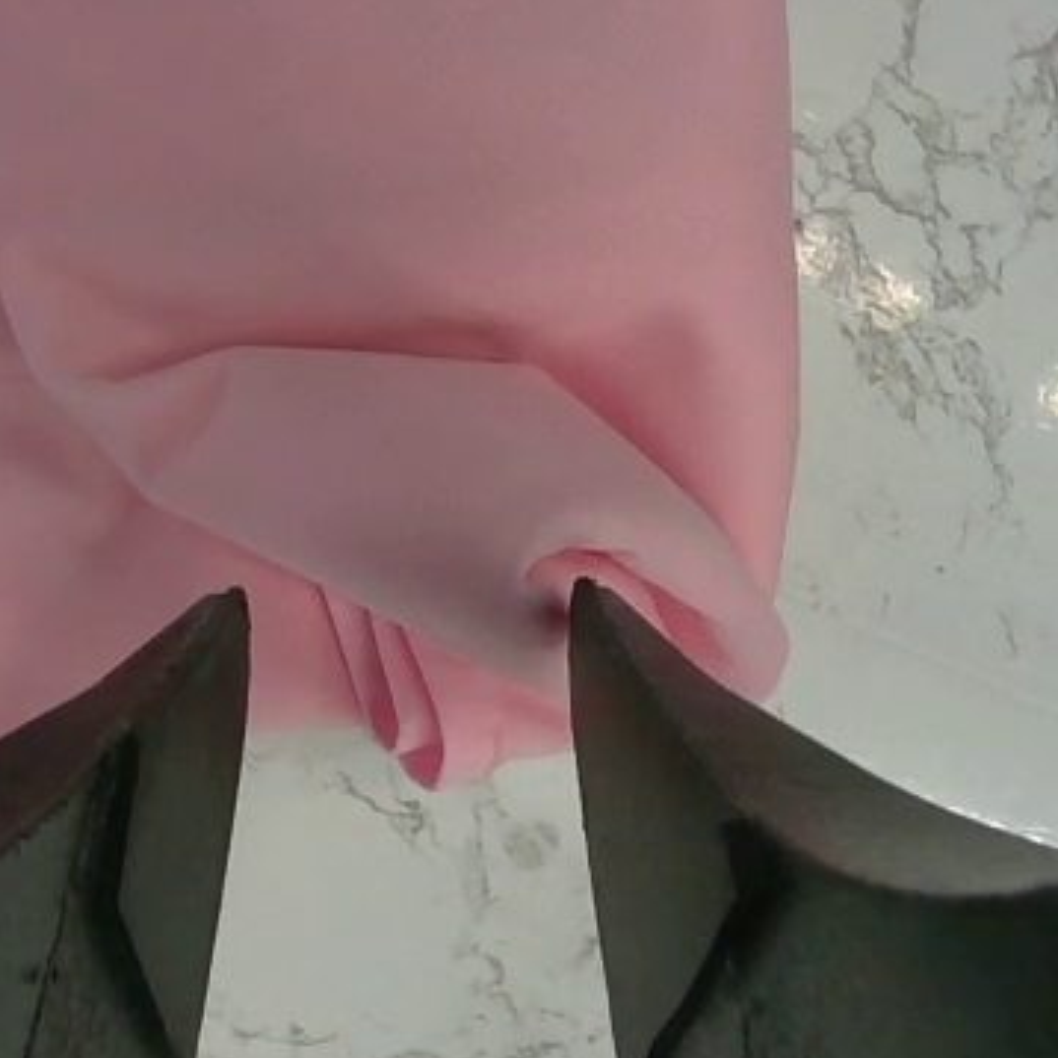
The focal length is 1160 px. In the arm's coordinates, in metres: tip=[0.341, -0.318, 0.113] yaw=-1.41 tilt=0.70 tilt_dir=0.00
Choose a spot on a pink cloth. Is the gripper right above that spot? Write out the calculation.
Pink cloth: pixel (291, 125)
Spot straight below the gripper: (389, 579)
Error right in the picture ~ -0.012 m
Error up in the picture ~ 0.066 m
Picture right, in the arm's axes = (cos(yaw), sin(yaw)) = (cos(-1.41), sin(-1.41)) = (0.160, -0.987)
Picture up, in the arm's axes = (-sin(yaw), cos(yaw)) = (0.987, 0.160)
Move = error right * picture right + error up * picture up = -0.012 * (0.160, -0.987) + 0.066 * (0.987, 0.160) = (0.063, 0.022) m
New position = tip + move = (0.341, -0.318) + (0.063, 0.022) = (0.404, -0.296) m
Distance to move = sqrt(0.063**2 + 0.022**2) = 0.067 m
Lined up (within 0.02 m)? 0.067 >= 0.02, so no
